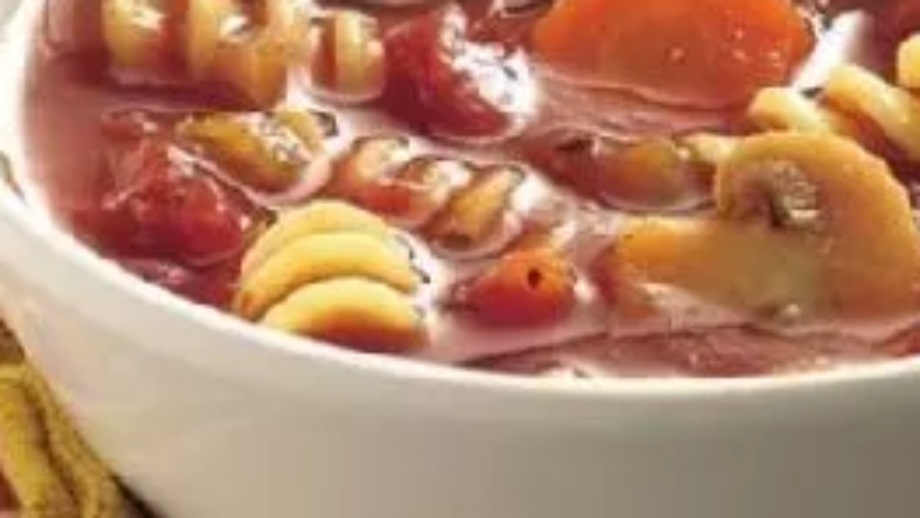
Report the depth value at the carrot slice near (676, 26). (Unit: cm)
53.1 cm
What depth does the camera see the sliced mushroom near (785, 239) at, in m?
0.497 m
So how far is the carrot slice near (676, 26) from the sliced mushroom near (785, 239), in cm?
3.8 cm
